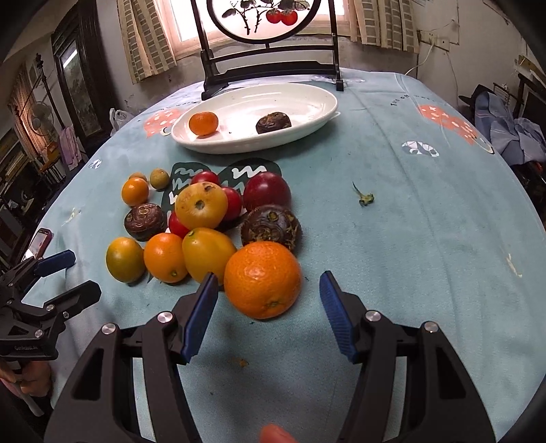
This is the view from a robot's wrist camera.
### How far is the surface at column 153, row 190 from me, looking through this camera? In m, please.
0.239

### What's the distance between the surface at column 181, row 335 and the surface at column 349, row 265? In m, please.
0.113

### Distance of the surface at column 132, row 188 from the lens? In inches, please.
8.1

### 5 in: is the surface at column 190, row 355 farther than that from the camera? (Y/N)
N

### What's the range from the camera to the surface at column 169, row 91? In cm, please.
107.9

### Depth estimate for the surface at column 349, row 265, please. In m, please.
0.136

